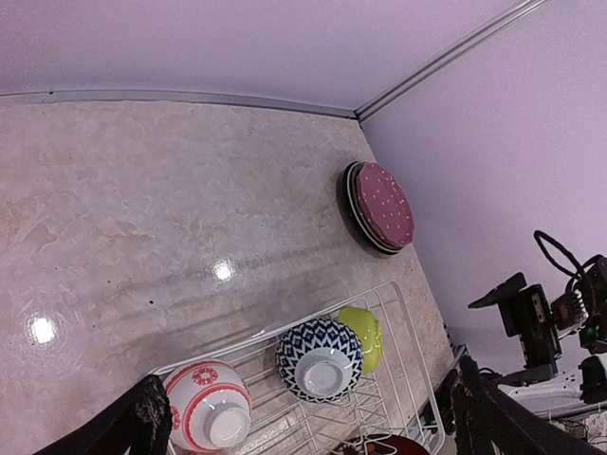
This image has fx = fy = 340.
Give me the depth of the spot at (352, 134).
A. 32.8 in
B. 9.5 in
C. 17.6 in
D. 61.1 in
A.
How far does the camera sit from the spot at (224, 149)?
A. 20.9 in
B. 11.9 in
A.
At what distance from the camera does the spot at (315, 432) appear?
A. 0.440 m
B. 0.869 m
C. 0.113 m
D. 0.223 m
A.
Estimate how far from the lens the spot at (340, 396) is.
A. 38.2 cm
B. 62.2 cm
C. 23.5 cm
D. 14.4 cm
A.
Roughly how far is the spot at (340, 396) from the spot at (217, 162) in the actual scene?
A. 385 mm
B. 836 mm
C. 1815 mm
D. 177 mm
A.
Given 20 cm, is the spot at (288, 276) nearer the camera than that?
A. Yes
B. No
B.
